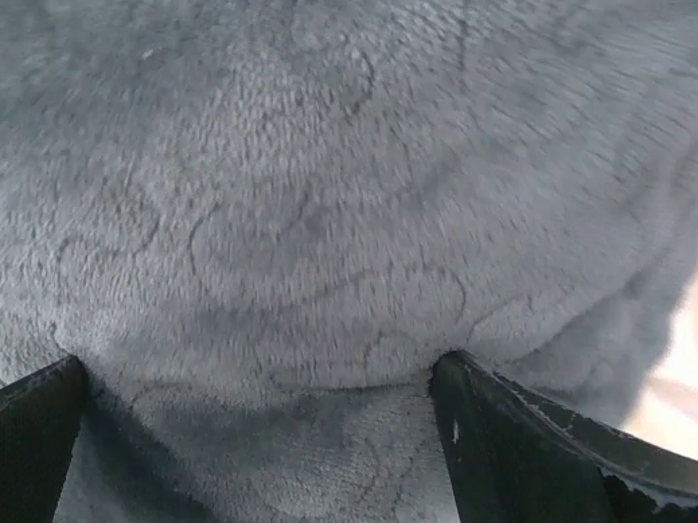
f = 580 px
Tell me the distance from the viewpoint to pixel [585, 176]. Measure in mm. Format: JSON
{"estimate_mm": 146}

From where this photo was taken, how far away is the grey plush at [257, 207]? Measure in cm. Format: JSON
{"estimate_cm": 13.3}

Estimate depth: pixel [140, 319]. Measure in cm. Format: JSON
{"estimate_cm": 13.5}

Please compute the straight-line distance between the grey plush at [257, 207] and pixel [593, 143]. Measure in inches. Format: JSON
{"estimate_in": 3.2}

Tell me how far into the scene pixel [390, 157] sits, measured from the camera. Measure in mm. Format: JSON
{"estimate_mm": 135}

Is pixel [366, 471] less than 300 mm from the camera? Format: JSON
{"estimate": true}

